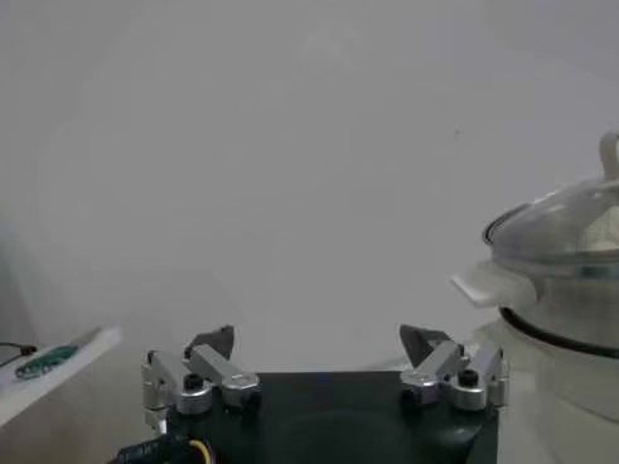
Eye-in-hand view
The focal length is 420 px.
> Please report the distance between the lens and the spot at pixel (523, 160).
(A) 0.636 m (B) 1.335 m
(A)
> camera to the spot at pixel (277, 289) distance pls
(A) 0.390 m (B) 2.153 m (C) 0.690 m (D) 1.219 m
(C)
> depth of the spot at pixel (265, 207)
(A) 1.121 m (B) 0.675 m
(B)
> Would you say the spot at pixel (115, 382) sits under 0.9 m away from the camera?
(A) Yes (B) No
(A)
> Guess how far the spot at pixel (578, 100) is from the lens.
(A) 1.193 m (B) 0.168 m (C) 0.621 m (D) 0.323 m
(C)
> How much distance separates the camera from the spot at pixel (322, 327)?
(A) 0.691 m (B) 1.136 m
(A)
